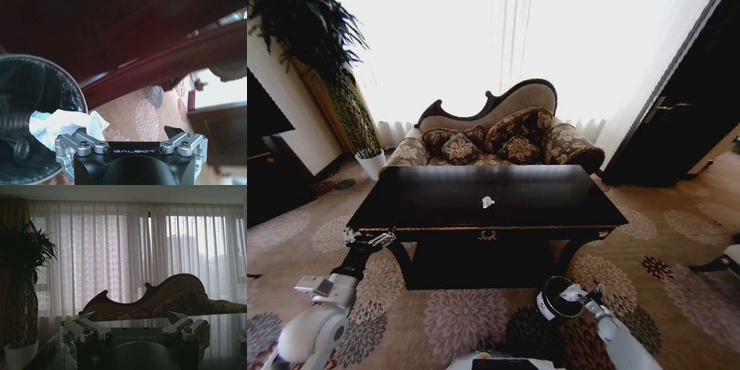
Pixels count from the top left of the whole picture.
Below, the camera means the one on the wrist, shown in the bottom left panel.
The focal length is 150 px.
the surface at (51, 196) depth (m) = 2.21
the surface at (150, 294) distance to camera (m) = 2.00
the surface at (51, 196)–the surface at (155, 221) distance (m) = 1.68
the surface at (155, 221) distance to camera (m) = 2.66
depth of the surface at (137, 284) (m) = 2.56
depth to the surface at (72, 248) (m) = 2.46
